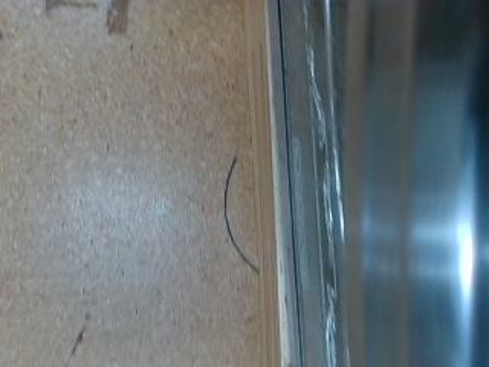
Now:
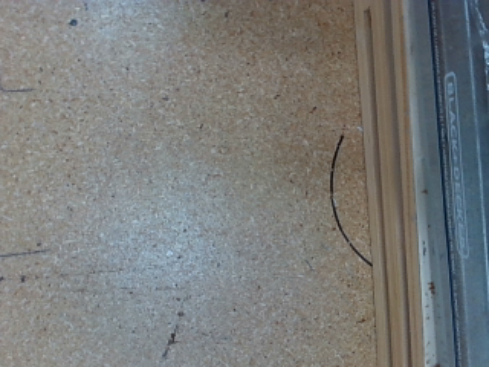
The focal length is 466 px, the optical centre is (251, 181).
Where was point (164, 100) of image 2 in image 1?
[73, 122]
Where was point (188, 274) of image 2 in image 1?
[95, 281]
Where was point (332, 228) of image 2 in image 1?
[225, 239]
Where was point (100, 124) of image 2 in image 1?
[13, 144]
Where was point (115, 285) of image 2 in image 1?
[28, 290]
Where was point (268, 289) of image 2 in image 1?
[167, 294]
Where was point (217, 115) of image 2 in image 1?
[123, 137]
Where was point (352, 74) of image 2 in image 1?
[244, 104]
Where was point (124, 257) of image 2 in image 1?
[36, 265]
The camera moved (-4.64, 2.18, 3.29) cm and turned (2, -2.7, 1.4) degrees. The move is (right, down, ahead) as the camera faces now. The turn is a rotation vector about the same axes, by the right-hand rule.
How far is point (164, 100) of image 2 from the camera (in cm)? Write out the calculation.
In image 1: (73, 122)
Lens distortion: small
Without the rotation = (73, 122) rotated by (-2, 2.7, -1.4) degrees = (97, 143)
Disparity in x = 97 − 164 = -67 px
Pixels from centre = 97 − 251 = -154 px
Depth = (focal length × move right − pixels from centre × move ahead) ÷ disparity = (466 × (-4.64) − (-154) × 3.29) ÷ (-67) = (-2162.24 − (-506.66)) ÷ (-67) = -1655.58 ÷ (-67) = 24.7 cm
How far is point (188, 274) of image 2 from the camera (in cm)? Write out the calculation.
In image 1: (95, 281)
Lens distortion: small
Without the rotation = (95, 281) rotated by (-2, 2.7, -1.4) degrees = (121, 300)
Disparity in x = 121 − 188 = -67 px
Pixels from centre = 121 − 251 = -130 px
Depth = (focal length × move right − pixels from centre × move ahead) ÷ disparity = (466 × (-4.64) − (-130) × 3.29) ÷ (-67) = (-2162.24 − (-427.7)) ÷ (-67) = -1734.54 ÷ (-67) = 25.9 cm
